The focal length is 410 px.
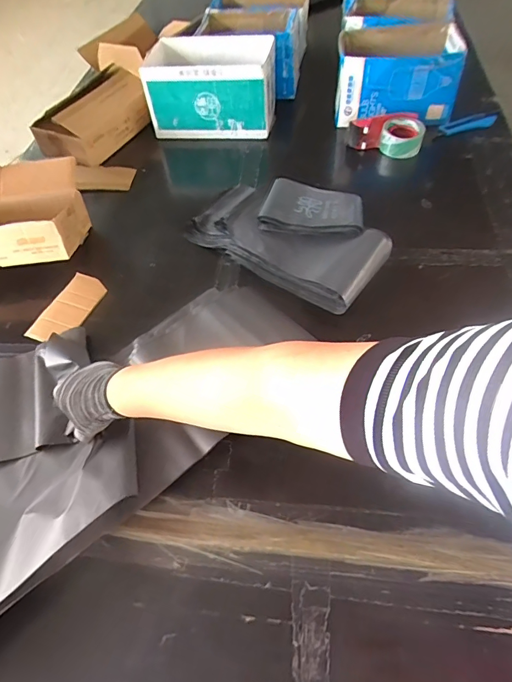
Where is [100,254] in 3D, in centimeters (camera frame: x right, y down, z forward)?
(-31.8, -17.7, 84.5)

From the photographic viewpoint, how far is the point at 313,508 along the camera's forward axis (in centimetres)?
52.7

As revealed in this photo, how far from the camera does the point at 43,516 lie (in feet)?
1.624

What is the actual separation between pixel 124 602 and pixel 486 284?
0.737 m

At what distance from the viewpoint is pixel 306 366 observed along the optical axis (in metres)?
0.342

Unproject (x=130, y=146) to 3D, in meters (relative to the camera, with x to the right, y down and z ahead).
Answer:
(-0.371, -0.575, 1.217)

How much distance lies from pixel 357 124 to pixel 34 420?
96.3 cm

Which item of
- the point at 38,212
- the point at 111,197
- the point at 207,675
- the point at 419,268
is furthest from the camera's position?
the point at 111,197

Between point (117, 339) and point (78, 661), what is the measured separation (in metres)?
0.461

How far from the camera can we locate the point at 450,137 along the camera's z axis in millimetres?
995

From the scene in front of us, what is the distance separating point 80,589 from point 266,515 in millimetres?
233

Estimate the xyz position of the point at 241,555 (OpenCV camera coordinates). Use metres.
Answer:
(-0.017, 0.256, 0.491)

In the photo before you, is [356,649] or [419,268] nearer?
[356,649]

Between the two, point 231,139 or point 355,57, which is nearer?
point 355,57

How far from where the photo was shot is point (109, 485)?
501 mm

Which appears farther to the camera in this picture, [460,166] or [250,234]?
[460,166]

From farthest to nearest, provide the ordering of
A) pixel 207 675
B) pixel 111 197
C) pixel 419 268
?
pixel 111 197
pixel 419 268
pixel 207 675

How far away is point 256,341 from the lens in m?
0.666

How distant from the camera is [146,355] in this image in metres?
0.664

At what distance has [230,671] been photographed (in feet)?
1.408

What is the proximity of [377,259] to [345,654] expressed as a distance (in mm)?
558

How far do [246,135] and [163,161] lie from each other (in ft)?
0.972

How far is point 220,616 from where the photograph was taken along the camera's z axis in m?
0.458
